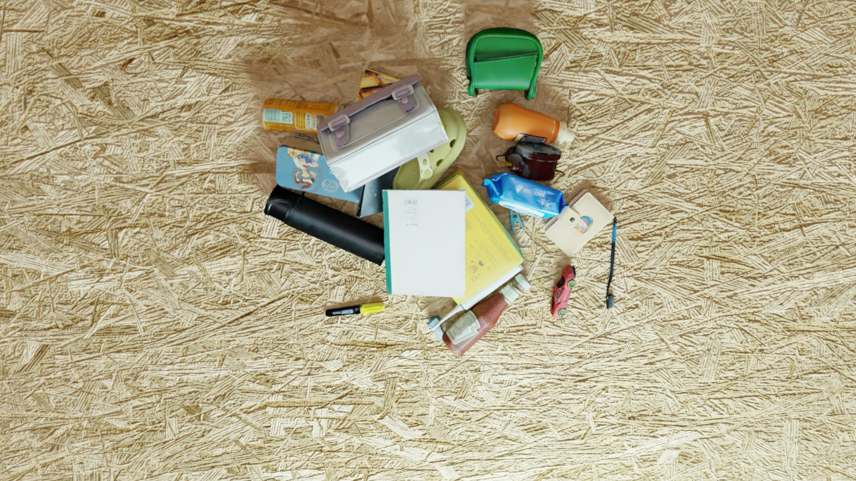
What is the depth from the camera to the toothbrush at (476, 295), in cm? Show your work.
Edges: (428, 326), (522, 268)
Real size parallel to the image plane ≈ 21.7 cm
Size in pixels = √((522 - 428)² + (326 - 268)²) = 110 px
Focal length ≈ 610 px
Depth = focal length · real size / size in pixels = 610 · 21.7 / 110 = 120.3 cm
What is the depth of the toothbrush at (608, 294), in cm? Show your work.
Edges: (613, 218), (610, 309)
Real size parallel to the image plane ≈ 17.8 cm
Size in pixels = √((613 - 610)² + (309 - 218)²) = 91 px
Depth = focal length · real size / size in pixels = 610 · 17.8 / 91 = 119.3 cm
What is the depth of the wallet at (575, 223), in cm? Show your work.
Edges: (554, 244), (600, 203)
Real size parallel to the image plane ≈ 11.7 cm
Size in pixels = √((600 - 554)² + (244 - 203)²) = 62 px
Depth = focal length · real size / size in pixels = 610 · 11.7 / 62 = 115.1 cm
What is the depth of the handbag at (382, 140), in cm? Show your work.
Edges: (325, 161), (434, 104)
Real size parallel to the image plane ≈ 20.6 cm
Size in pixels = √((434 - 325)² + (161 - 104)²) = 123 px
Depth = focal length · real size / size in pixels = 610 · 20.6 / 123 = 102.2 cm
